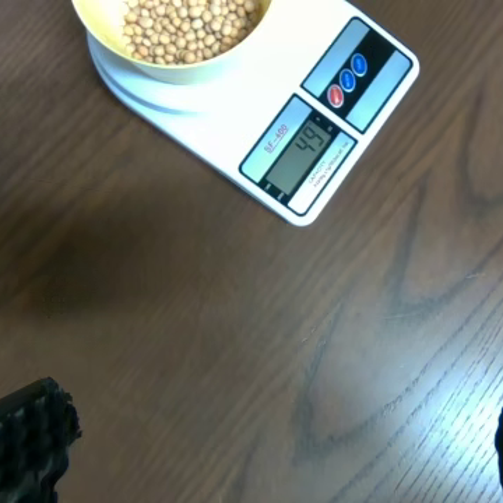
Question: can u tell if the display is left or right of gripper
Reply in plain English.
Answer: Right for the display.

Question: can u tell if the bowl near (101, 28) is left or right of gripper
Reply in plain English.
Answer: Left for the bowl.

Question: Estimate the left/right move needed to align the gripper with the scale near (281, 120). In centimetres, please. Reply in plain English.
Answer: Roughly 0.6 cm left for the scale.

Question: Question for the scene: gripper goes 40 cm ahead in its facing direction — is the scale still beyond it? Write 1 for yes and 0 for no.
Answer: 0

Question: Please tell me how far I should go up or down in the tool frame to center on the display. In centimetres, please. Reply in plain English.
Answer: Should be 0.1 cm up.

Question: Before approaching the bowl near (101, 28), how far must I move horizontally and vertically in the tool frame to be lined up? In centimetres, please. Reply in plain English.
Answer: It's 10.9 cm left and 7.3 cm up in the gripper's frame.

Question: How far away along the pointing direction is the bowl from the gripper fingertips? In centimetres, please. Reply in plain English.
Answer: The bowl is 22.0 cm ahead.

